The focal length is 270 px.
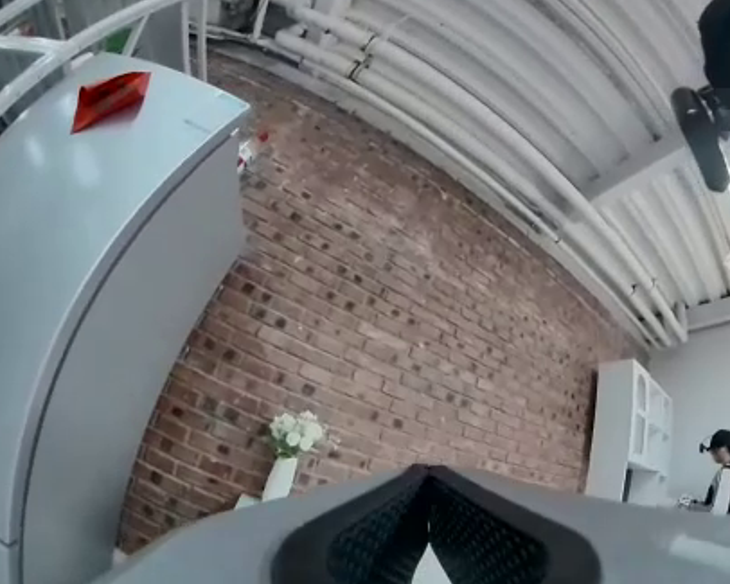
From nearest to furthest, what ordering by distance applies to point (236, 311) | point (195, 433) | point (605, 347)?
point (195, 433)
point (236, 311)
point (605, 347)

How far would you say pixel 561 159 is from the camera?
1447mm

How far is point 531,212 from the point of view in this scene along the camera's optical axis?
4.753 feet

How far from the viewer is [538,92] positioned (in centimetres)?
122.5

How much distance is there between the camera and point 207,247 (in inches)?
27.67

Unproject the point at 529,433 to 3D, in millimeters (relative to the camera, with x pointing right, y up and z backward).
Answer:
(838, -735, -1113)

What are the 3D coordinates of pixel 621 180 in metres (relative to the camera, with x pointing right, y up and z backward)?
(1.467, 0.748, -1.151)

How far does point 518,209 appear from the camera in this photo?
57.73 inches

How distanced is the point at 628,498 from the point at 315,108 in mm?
3364

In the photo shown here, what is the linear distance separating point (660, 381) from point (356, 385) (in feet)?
9.480

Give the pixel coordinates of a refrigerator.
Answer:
[51,293]

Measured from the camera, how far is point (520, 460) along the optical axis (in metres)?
1.044

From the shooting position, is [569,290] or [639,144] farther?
[569,290]

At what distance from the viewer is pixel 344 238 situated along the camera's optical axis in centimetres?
118.7

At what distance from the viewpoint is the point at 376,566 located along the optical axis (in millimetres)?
62

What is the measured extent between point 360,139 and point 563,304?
5.408ft

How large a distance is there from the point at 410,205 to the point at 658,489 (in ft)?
8.612

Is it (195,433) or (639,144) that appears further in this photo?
(639,144)
